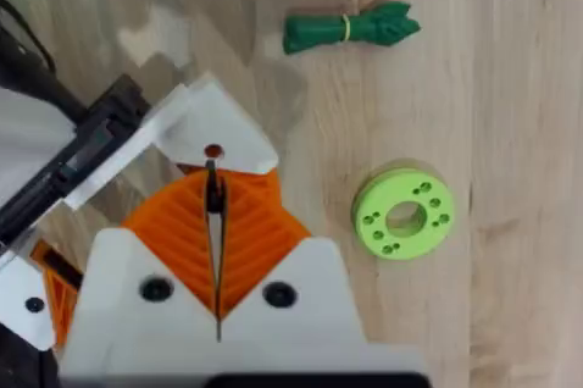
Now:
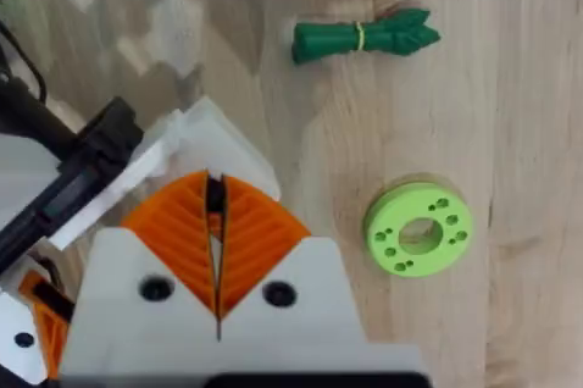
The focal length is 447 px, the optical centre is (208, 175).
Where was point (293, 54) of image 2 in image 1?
[284, 45]
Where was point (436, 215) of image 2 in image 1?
[420, 198]
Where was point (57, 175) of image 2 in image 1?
[73, 137]
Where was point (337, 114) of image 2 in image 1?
[325, 102]
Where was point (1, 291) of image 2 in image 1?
[14, 256]
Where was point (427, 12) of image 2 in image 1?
[408, 5]
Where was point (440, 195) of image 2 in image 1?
[424, 179]
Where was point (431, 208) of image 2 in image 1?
[415, 191]
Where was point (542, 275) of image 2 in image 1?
[520, 257]
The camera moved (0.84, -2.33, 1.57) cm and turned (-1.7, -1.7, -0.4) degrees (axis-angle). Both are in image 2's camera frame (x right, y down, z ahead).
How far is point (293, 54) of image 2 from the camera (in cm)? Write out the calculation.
Same point in image 1: (284, 45)
Lens distortion: small
Corrected for the turn = (284, 45) rotated by (1.7, 1.7, 0.4) degrees = (299, 30)
Parallax in y = 30 - 54 = -24 px
Pixels from centre = 30 - 175 = -145 px
Depth = (focal length * move down - pixels from centre * move ahead) / parallax = (447 * (-2.33) - (-145) * 1.57) / (-24) = (-1041.51 - (-227.65)) / (-24) = -813.86 / (-24) = 33.9 cm
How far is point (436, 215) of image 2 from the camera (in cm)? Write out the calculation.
Same point in image 1: (420, 198)
Lens distortion: small
Corrected for the turn = (420, 198) rotated by (1.7, 1.7, 0.4) degrees = (436, 187)
Parallax in y = 187 - 215 = -28 px
Pixels from centre = 187 - 175 = 12 px
Depth = (focal length * move down - pixels from centre * move ahead) / parallax = (447 * (-2.33) - 12 * 1.57) / (-28) = (-1041.51 - 18.84) / (-28) = -1060.35 / (-28) = 37.9 cm
